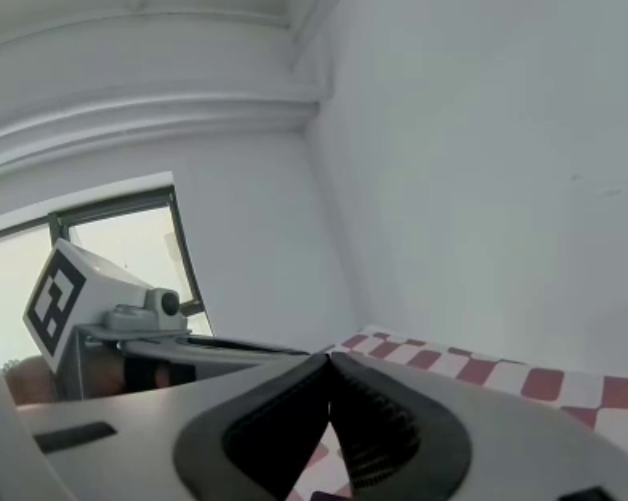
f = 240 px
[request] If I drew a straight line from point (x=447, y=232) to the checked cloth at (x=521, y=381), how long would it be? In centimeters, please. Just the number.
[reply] 80.8
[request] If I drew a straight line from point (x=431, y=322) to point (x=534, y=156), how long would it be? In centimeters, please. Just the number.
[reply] 97.7
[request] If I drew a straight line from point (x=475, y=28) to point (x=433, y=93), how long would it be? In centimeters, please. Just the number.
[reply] 32.6
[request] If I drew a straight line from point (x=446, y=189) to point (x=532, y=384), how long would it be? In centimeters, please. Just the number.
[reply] 86.5
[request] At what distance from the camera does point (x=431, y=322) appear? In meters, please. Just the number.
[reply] 1.253
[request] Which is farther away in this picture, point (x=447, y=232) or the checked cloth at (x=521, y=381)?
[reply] point (x=447, y=232)
